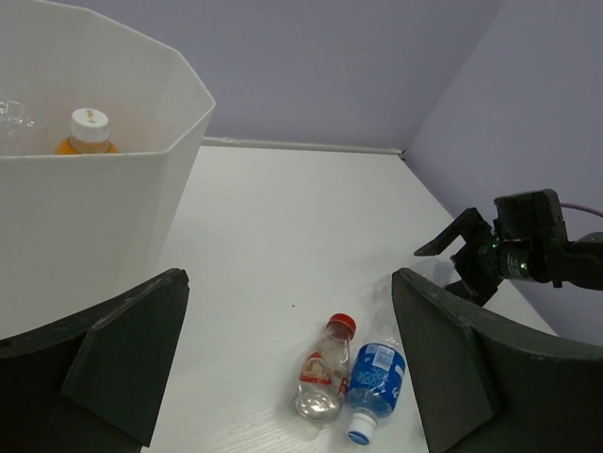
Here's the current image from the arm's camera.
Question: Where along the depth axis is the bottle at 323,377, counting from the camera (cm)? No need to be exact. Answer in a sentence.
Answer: In camera coordinates, the bottle at 323,377 has a depth of 42 cm.

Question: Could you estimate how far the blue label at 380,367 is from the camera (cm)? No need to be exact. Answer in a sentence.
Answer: The z-distance from the camera to the blue label at 380,367 is 45 cm.

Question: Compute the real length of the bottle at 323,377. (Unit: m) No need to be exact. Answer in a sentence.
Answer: Taking its longest dimension, the bottle at 323,377 measures about 0.14 m.

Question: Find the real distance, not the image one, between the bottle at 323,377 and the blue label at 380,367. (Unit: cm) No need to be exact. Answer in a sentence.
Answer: The blue label at 380,367 lies at a distance from the bottle at 323,377 of about 8 cm.

